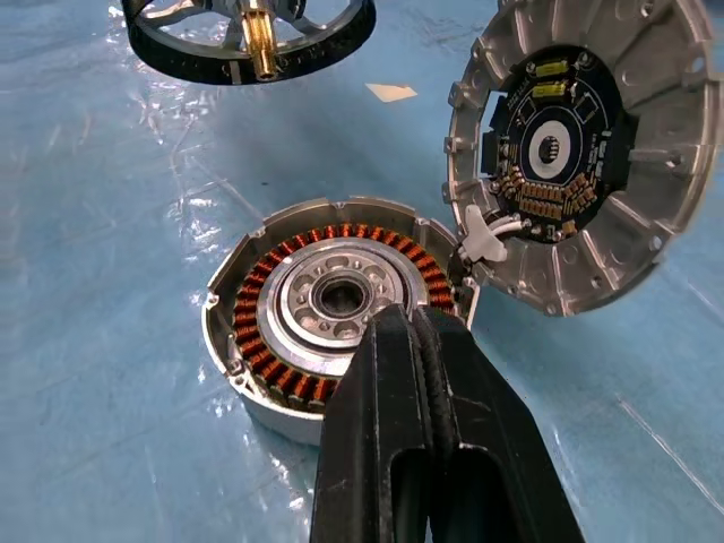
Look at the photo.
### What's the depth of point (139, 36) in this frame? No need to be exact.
15 cm

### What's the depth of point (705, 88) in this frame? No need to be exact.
9 cm

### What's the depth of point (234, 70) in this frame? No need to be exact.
15 cm

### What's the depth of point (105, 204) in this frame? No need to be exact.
24 cm

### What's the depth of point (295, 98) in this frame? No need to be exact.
30 cm

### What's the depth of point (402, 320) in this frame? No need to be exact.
9 cm

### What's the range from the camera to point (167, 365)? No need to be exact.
18 cm

